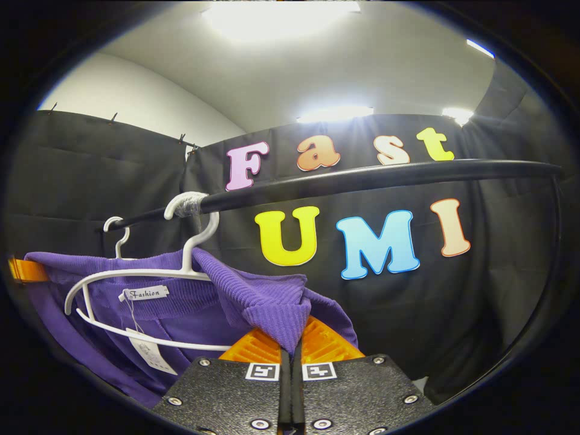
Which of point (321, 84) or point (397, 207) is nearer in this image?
point (397, 207)

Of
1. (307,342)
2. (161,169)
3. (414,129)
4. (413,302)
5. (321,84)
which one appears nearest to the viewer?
(307,342)

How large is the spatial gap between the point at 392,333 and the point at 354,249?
487mm

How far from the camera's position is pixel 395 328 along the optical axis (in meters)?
0.62

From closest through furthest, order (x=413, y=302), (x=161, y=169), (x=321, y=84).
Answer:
(x=413, y=302)
(x=161, y=169)
(x=321, y=84)

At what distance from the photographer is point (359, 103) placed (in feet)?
7.03

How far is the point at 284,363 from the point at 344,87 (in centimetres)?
272.6

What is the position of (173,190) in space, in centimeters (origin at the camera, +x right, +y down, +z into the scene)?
(-77.8, -21.3, 112.1)

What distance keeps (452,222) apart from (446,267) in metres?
0.23

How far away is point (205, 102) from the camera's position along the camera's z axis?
1.96 metres

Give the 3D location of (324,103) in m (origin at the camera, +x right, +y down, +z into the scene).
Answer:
(0.464, -1.787, 2.206)

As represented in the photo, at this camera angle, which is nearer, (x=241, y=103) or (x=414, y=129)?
(x=414, y=129)

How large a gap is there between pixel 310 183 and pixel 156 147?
1390mm

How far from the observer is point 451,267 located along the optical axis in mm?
619

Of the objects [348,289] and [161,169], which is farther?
[161,169]

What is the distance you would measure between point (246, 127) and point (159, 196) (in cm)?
226.9

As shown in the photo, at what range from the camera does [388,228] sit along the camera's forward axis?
0.77 meters

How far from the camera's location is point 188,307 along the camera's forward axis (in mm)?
151

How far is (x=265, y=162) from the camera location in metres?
1.04

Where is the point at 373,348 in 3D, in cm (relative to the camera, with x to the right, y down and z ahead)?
(37.4, 65.8, 61.6)

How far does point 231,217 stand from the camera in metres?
1.02

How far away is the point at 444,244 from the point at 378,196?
40.4cm

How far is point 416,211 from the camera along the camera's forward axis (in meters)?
0.74
